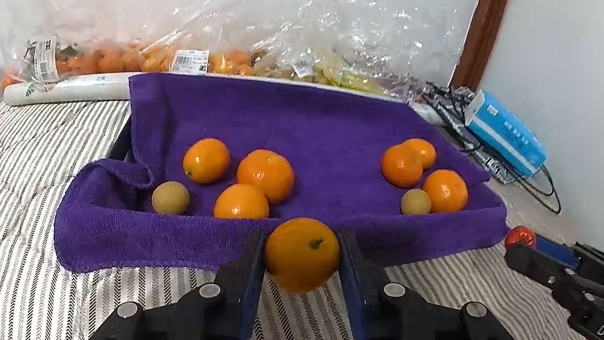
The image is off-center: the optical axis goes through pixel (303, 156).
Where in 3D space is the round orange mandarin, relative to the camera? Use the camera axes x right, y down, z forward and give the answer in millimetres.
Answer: (1, 32, 97)
